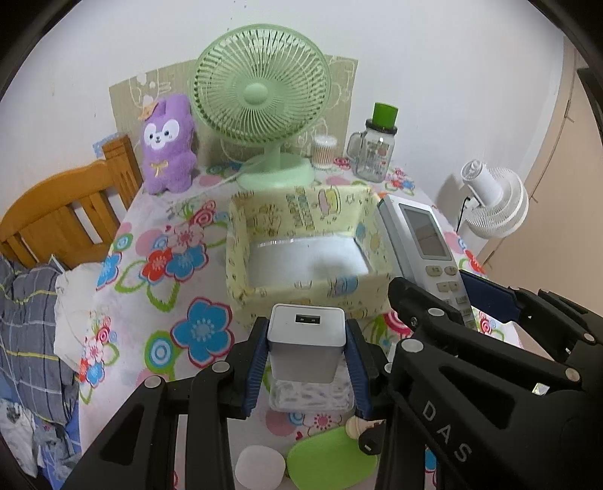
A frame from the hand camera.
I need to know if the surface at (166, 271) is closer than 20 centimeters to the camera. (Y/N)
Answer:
N
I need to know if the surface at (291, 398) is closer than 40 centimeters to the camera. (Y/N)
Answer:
Y
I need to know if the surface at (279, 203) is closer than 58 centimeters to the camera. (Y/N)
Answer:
Y
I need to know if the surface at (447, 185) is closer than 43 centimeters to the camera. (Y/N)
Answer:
N
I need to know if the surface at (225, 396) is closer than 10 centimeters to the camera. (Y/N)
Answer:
Y
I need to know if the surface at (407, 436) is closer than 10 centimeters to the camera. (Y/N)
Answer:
Y
